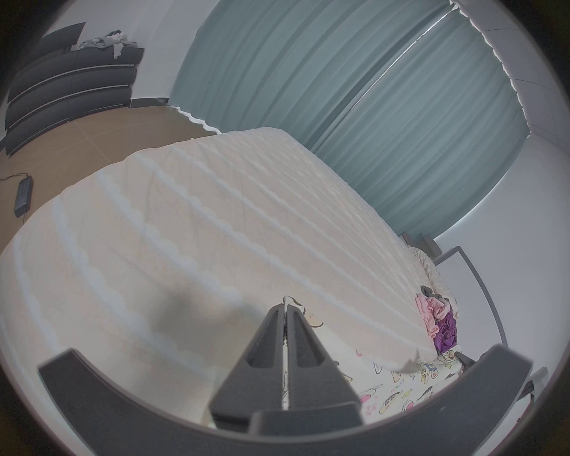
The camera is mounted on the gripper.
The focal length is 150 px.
Along the viewing direction, how far away is pixel (x=156, y=253)? -> It's 0.131m away.
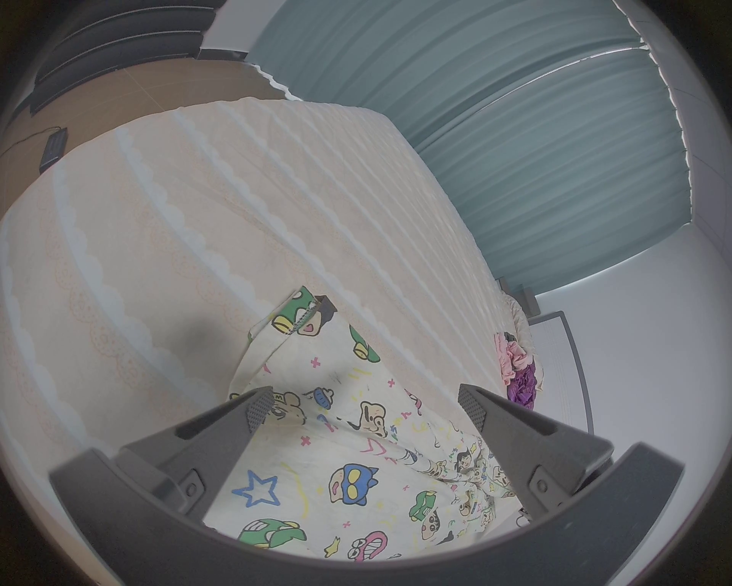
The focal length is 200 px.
Along the viewing direction, how far away is pixel (x=262, y=150)? -> It's 0.204m away.
